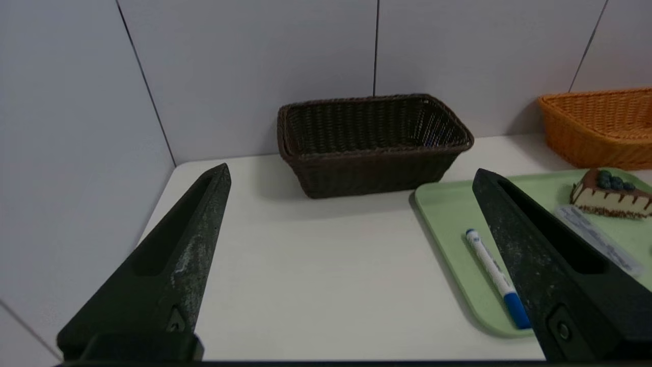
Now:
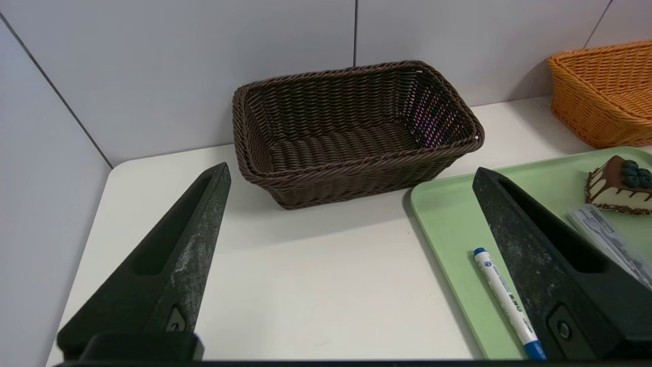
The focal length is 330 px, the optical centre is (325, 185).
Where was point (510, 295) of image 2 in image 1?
[495, 263]
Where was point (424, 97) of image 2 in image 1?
[430, 121]
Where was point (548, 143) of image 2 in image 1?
[540, 165]
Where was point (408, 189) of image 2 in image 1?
[414, 190]
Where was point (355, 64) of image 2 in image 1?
[374, 95]
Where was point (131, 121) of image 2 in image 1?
[198, 128]
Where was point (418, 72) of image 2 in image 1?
[425, 102]
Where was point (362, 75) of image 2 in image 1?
[379, 102]
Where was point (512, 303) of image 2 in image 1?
[495, 266]
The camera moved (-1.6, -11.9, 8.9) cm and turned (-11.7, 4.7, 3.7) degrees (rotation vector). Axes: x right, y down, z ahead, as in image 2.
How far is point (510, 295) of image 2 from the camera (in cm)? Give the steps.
Same point in image 1: (495, 263)
Lens distortion: small
Without the rotation = (495, 263) rotated by (11.7, -4.7, -3.7) degrees = (461, 183)
Disparity in y = 183 − 295 = -112 px
Pixels from centre = 183 − 185 = -2 px
Depth = (focal length × move down − pixels from centre × move ahead) ÷ disparity = (330 × (-11.9) − (-2) × 8.9) ÷ (-112) = (-3927 − (-17.8)) ÷ (-112) = -3909.2 ÷ (-112) = 34.9 cm
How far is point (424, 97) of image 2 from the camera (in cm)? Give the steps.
Same point in image 1: (430, 121)
Lens distortion: small
Without the rotation = (430, 121) rotated by (11.7, -4.7, -3.7) degrees = (400, 43)
Disparity in y = 43 − 97 = -54 px
Pixels from centre = 43 − 185 = -142 px
Depth = (focal length × move down − pixels from centre × move ahead) ÷ disparity = (330 × (-11.9) − (-142) × 8.9) ÷ (-54) = (-3927 − (-1263.8)) ÷ (-54) = -2663.2 ÷ (-54) = 49.3 cm
